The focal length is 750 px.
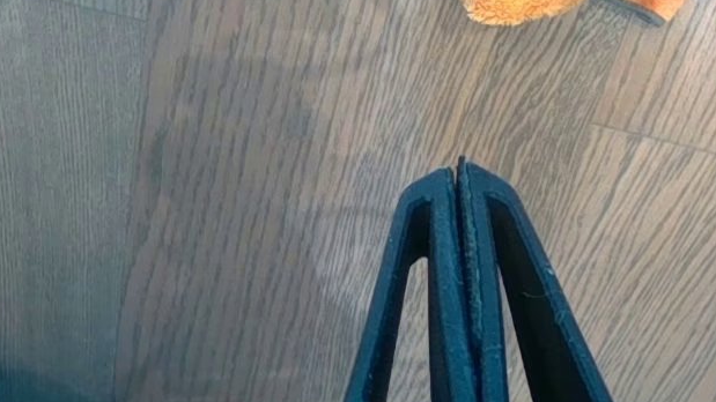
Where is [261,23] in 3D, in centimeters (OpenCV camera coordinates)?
(-5.2, -9.6, 40.5)

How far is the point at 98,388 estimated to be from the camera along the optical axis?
0.52 m

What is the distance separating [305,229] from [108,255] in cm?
12.6

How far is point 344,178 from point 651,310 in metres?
0.22

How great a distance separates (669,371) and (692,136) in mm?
170

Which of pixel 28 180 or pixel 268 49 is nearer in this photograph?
pixel 268 49

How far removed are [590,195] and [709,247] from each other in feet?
0.28

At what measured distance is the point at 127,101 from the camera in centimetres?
42.7

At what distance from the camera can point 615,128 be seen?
42.1cm

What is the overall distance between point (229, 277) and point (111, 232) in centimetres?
7.7

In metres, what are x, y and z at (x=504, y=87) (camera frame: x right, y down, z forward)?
(0.082, -0.064, 0.414)

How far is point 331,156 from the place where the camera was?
0.43 meters

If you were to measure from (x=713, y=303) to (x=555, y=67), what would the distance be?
0.19 metres

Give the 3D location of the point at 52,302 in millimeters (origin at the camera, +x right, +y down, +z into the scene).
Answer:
(-198, 65, 487)

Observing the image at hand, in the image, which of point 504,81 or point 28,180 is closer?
point 504,81

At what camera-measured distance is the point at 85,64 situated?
0.42 m

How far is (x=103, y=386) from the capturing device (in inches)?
20.27

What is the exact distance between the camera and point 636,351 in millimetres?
486

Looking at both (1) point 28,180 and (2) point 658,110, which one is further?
(1) point 28,180

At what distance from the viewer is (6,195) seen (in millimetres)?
457

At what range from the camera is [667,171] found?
0.43 meters
